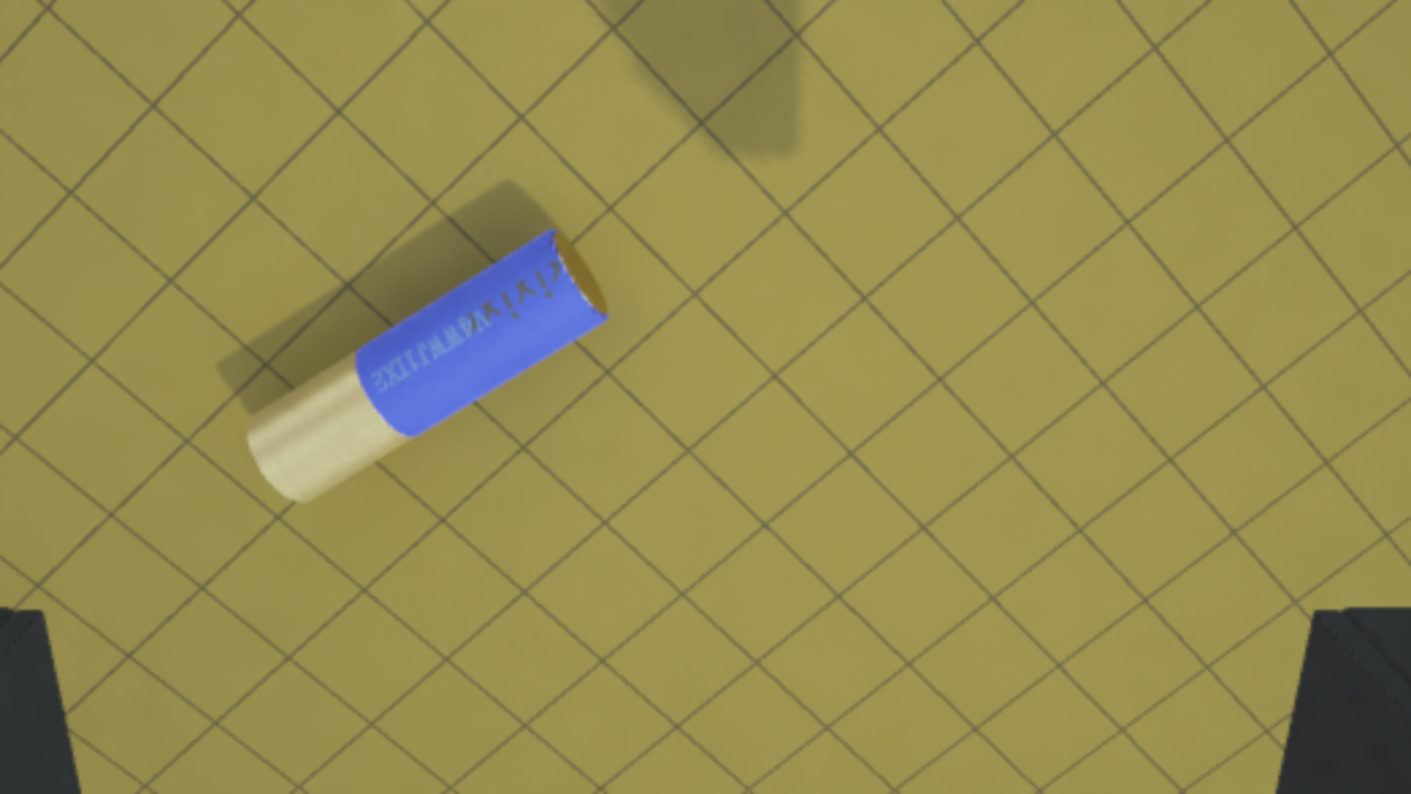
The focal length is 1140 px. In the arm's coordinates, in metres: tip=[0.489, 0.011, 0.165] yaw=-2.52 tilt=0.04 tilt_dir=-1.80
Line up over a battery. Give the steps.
Battery: pixel (426, 367)
Going straight down, the gripper lands at: (666, 387)
Gap right in the image ~ -0.032 m
Gap up in the image ~ 0.009 m
Image right, in the arm's axes = (cos(yaw), sin(yaw)) = (cos(-2.52), sin(-2.52)) = (-0.813, -0.582)
Image up, in the arm's axes = (-sin(yaw), cos(yaw)) = (0.582, -0.813)
Move = gap right * image right + gap up * image up = -0.032 * (-0.813, -0.582) + 0.009 * (0.582, -0.813) = (0.031, 0.011) m
Goal = tip + move = (0.489, 0.011) + (0.031, 0.011) = (0.520, 0.022) m
Distance to move = sqrt(0.031**2 + 0.011**2) = 0.033 m
Lined up already (within 0.02 m)? 0.033 >= 0.02, so no
